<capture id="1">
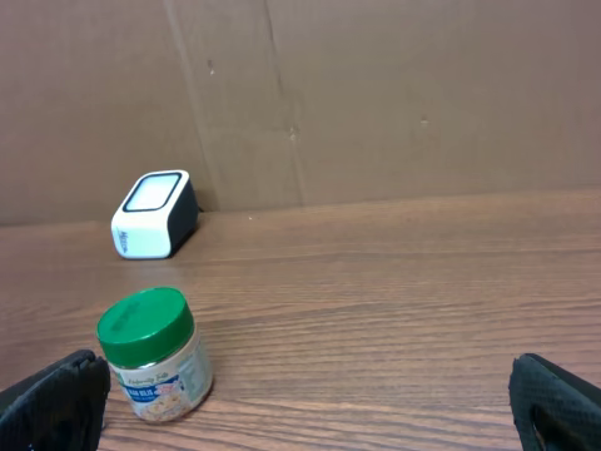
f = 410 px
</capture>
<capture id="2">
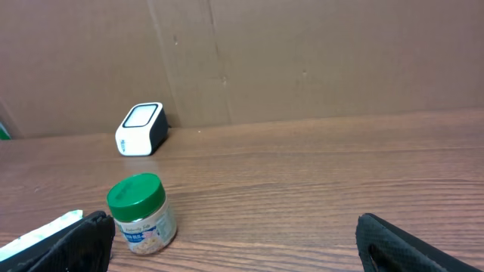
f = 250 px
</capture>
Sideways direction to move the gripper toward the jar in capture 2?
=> left
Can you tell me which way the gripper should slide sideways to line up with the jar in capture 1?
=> left
